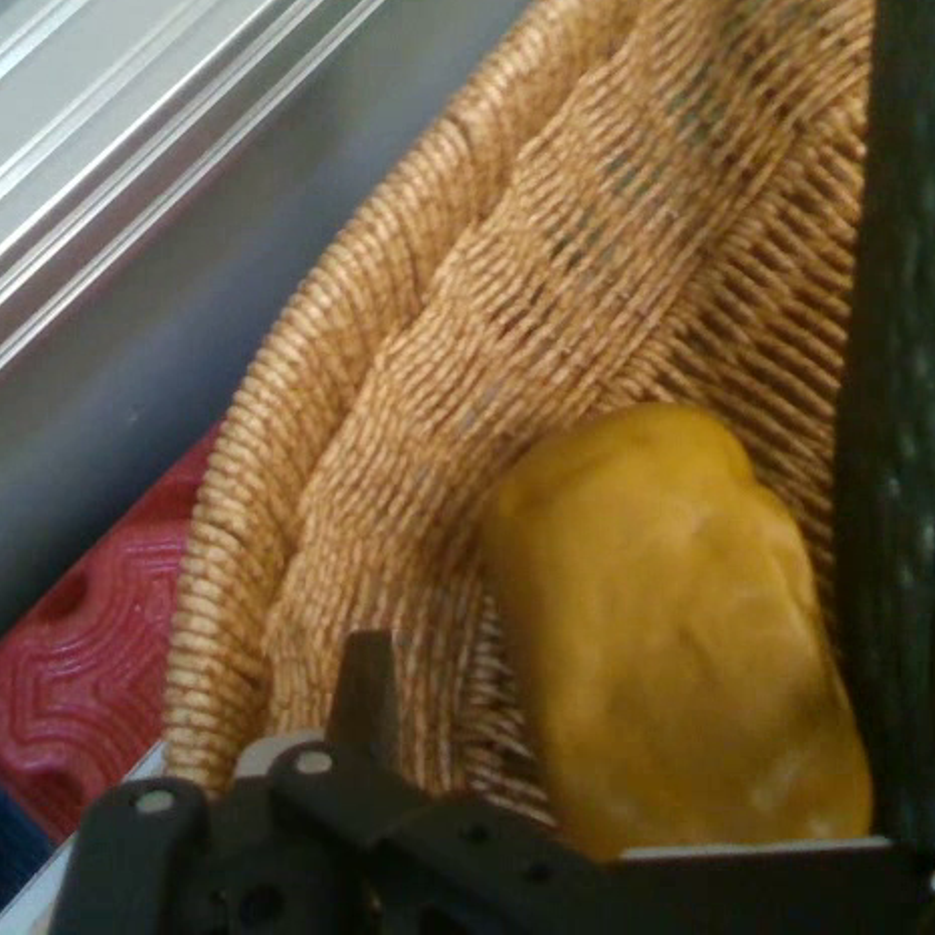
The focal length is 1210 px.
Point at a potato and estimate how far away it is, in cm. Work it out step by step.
Pixel: (676, 622)
Edges: (518, 686), (818, 601)
Size in the image = √((818 − 518)² + (686 − 601)²) = 312 px
Real size ≈ 5.4 cm
Distance from the camera = focal length × real size ÷ size in the image = 1210 × 5.4 ÷ 312 = 20.9 cm
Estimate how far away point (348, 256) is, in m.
0.212
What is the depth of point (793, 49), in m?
0.283
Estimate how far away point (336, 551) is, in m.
0.232
